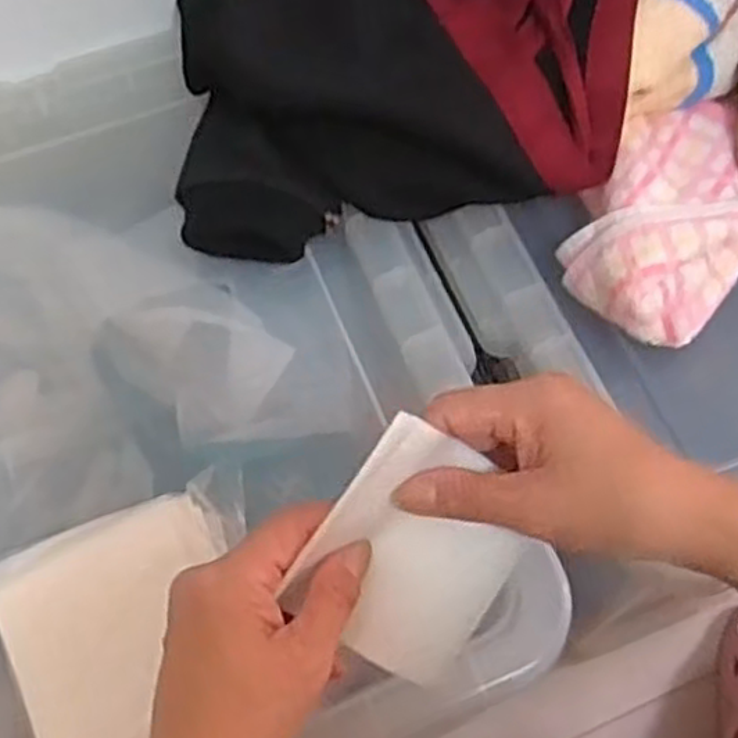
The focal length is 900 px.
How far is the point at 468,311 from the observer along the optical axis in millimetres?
558

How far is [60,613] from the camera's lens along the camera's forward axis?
1.452ft

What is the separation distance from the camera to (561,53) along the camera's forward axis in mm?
491

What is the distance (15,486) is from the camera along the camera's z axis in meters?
0.517

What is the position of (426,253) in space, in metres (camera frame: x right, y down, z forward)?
(0.038, -0.074, 0.575)

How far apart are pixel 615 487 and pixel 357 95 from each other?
0.975 ft

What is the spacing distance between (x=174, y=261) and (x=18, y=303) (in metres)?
0.112

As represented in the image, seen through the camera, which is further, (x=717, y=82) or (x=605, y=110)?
(x=717, y=82)

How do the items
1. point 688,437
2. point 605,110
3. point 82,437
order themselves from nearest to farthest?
point 605,110 < point 82,437 < point 688,437

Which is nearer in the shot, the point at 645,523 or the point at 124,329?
the point at 645,523

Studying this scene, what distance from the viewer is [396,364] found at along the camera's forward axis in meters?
0.535

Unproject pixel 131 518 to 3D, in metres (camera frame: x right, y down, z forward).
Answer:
(-0.120, 0.076, 0.468)

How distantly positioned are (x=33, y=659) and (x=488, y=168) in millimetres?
348

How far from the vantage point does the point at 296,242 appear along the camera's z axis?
527 millimetres

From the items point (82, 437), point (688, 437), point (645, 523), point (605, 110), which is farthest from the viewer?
point (688, 437)

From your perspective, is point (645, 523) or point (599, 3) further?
point (599, 3)

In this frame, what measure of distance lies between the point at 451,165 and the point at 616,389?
0.525 feet

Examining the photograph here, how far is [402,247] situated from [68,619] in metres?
0.276

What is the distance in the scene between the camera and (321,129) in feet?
1.766

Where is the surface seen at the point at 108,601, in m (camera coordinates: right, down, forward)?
(-0.124, 0.112, 0.443)

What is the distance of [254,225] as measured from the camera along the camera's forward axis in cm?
53.2

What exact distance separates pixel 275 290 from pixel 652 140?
9.60 inches

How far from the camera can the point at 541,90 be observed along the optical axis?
496mm
